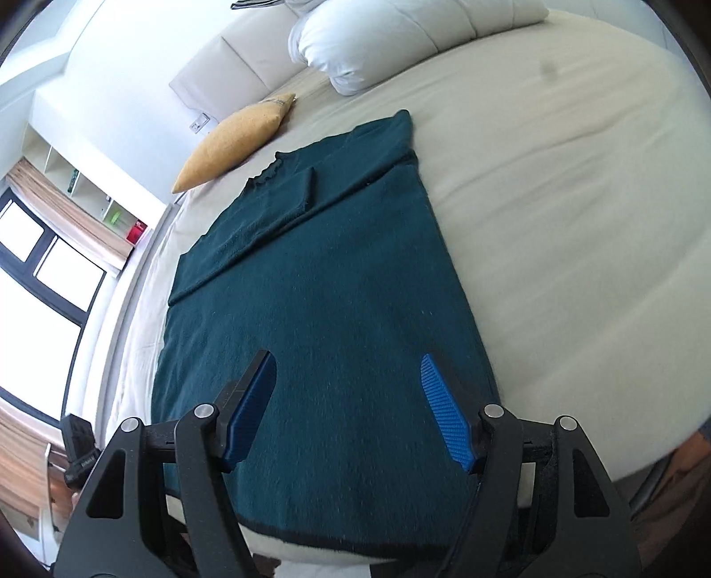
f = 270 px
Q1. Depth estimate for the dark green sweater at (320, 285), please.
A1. Roughly 26.7 centimeters.

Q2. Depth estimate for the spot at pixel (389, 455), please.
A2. Roughly 15.1 centimeters.

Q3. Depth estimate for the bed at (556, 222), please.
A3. Roughly 16.5 centimeters.

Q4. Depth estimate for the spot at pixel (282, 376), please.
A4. Roughly 23.6 centimeters.

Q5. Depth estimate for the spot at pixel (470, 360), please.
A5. Roughly 15.9 centimeters.

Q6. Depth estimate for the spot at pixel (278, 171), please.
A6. Roughly 47.8 centimeters.

